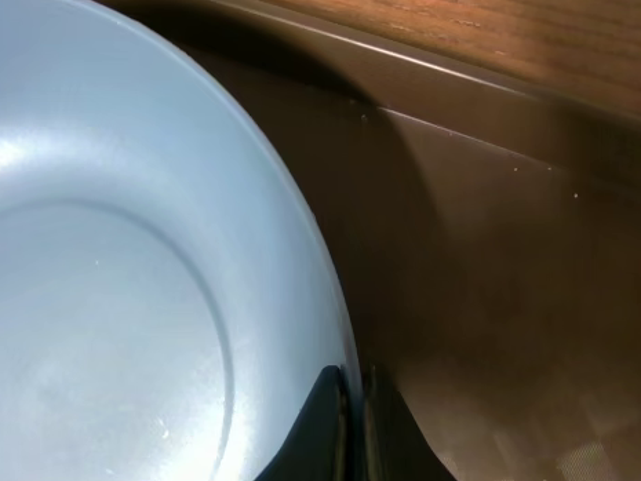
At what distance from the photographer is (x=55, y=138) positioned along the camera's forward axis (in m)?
0.140

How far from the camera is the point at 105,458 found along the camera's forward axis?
0.132 m

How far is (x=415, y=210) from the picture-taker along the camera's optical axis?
0.414ft

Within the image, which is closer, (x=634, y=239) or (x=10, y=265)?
(x=634, y=239)

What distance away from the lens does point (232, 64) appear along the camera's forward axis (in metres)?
0.141

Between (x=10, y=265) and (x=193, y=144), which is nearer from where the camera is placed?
(x=193, y=144)

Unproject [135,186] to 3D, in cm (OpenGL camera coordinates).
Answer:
(-5.5, 1.6, -13.7)

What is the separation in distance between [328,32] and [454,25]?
0.038 metres

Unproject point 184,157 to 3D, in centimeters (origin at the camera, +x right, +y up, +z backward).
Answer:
(-3.7, 2.3, -12.6)

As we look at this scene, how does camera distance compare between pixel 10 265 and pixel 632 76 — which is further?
pixel 10 265

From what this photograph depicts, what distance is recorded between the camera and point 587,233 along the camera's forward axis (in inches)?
4.63

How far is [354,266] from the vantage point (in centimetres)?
12.8

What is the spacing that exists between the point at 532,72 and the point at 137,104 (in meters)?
0.113

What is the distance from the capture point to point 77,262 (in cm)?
14.0

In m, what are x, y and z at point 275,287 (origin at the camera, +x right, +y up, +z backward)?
(-0.012, -0.012, -0.118)

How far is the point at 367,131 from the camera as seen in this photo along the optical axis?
0.429ft

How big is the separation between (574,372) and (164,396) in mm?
114

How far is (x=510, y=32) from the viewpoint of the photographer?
12.9 cm

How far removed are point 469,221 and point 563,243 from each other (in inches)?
1.02

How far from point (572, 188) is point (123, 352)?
0.449ft

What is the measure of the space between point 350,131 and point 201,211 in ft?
0.160
